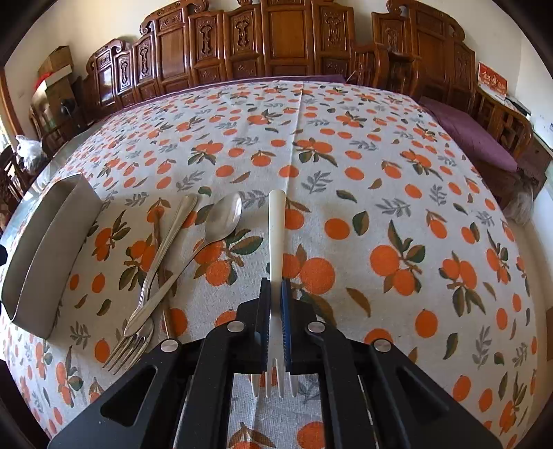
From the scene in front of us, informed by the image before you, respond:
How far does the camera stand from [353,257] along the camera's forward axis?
0.15m

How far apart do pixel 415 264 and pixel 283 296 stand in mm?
111

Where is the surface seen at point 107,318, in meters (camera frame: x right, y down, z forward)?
(-0.141, 0.071, 0.126)

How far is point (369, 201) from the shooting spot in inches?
7.07

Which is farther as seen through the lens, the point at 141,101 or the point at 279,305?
the point at 141,101

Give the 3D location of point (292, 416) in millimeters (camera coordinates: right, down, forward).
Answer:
(10, 105, 88)

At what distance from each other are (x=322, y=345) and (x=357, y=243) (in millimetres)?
102

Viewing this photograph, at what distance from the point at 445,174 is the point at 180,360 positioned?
0.31 m

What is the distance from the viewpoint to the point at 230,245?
0.16 metres

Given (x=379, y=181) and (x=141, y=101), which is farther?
(x=141, y=101)

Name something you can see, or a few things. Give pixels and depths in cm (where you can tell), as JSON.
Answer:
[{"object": "metal spoon", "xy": [221, 218], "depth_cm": 17.7}, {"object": "tray", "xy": [45, 249]}, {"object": "white plastic fork", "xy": [277, 235]}, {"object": "orange-patterned cloth", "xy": [380, 180], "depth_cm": 19.6}, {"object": "metal fork", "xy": [160, 253], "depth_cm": 16.0}]

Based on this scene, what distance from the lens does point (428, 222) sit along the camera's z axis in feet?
0.53

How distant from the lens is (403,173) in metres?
0.20

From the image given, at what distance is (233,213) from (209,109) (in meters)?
0.30

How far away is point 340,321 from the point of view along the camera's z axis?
4.80 inches

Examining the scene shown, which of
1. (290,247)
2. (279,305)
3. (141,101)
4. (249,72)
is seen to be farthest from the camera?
(141,101)

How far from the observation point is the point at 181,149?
0.26 meters

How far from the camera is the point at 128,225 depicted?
186mm
